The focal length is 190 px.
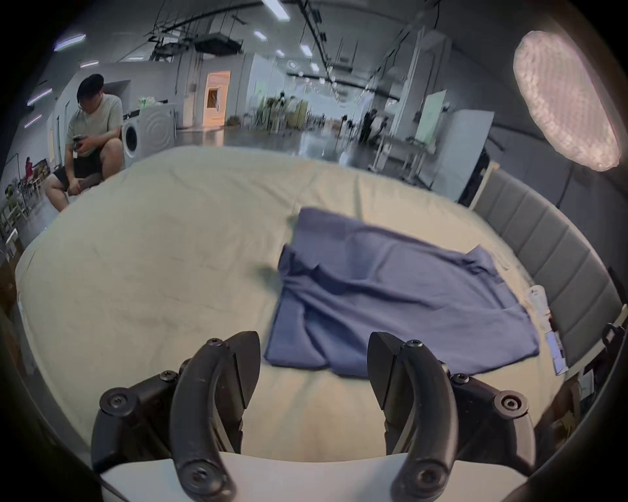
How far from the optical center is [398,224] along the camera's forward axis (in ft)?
1.539

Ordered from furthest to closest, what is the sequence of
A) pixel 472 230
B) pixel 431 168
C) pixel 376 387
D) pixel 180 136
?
pixel 180 136
pixel 431 168
pixel 472 230
pixel 376 387

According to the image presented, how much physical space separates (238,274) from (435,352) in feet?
0.983

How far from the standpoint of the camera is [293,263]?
253 millimetres

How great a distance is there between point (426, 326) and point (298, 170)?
624 mm

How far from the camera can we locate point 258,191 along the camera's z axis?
1.478 ft

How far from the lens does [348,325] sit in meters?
0.209

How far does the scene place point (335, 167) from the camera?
79.0 cm

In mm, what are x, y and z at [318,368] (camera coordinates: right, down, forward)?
(4, 124, 172)

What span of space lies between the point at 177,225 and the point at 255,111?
261.95 inches

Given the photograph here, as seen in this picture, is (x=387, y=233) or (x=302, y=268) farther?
(x=387, y=233)

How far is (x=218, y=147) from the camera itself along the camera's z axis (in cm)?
82.6

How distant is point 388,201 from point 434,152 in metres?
3.680

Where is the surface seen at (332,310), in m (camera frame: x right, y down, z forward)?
(0.023, 0.073, 0.224)

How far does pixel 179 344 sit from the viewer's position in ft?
0.498

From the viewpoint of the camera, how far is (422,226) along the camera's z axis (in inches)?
19.67

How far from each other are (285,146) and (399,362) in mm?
4121

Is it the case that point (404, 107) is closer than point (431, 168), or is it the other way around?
point (431, 168)

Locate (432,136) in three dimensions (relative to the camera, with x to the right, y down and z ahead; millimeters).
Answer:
(2295, -2253, 2687)

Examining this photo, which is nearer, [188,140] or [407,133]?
[188,140]

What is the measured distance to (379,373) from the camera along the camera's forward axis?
0.267ft

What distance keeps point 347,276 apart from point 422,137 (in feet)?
14.251

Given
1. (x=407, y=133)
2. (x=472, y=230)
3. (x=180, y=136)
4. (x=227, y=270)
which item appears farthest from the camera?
(x=407, y=133)
